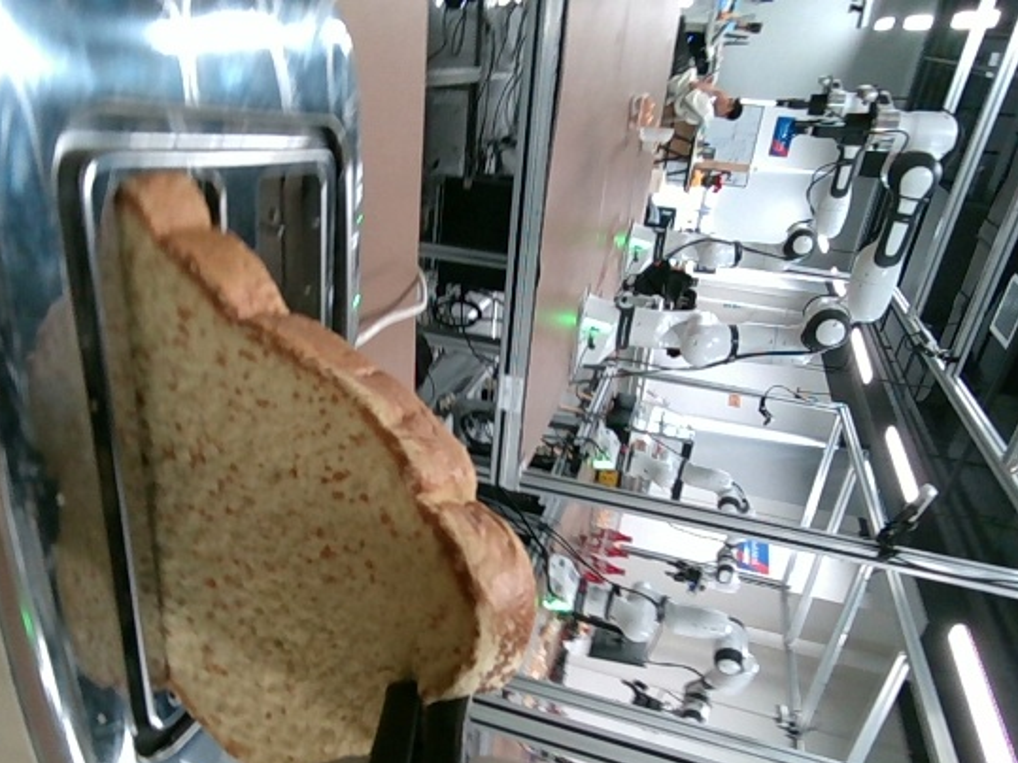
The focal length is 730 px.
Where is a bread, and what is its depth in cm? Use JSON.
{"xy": [333, 561], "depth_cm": 15.7}
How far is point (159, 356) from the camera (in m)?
0.16
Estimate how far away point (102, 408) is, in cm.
15.4
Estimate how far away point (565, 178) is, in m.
1.47
